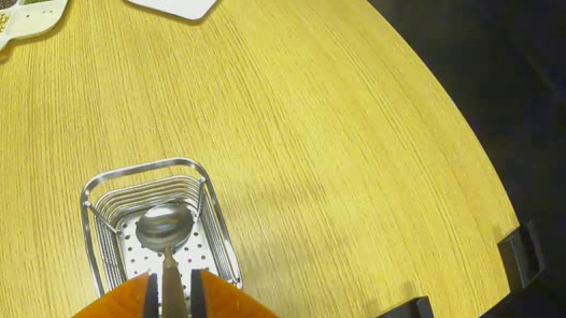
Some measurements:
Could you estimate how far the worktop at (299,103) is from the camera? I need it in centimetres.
36.8cm
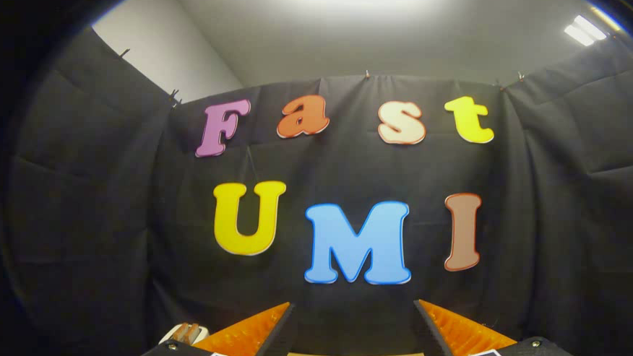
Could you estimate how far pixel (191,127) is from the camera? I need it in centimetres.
99.8cm
